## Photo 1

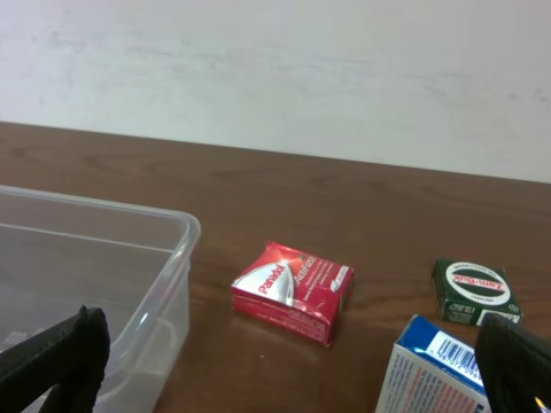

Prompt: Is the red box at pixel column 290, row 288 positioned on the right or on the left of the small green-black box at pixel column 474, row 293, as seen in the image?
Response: left

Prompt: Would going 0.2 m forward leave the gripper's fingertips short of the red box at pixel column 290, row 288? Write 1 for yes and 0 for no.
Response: 0

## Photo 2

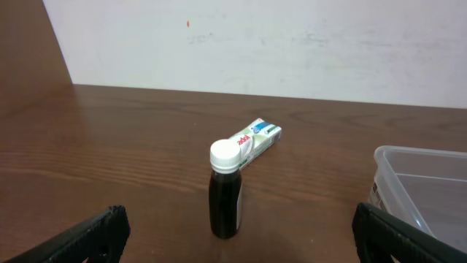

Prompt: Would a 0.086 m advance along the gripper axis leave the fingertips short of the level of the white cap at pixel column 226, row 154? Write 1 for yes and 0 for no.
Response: 1

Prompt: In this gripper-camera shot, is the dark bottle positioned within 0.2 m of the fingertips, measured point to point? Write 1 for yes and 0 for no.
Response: 1

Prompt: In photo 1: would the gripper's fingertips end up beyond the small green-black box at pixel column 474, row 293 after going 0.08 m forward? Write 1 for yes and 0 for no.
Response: 0

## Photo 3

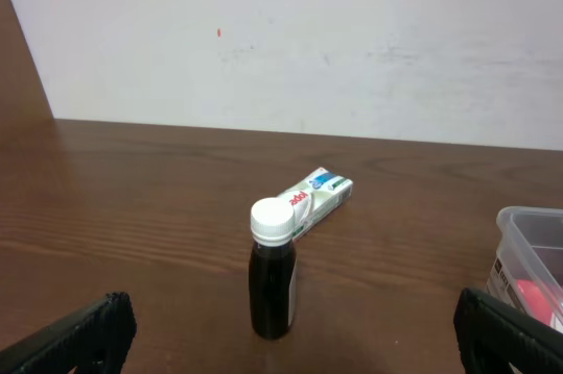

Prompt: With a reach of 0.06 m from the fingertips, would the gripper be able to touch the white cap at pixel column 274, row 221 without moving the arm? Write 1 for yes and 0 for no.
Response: 0

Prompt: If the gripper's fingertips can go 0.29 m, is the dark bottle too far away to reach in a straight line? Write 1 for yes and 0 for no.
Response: 0

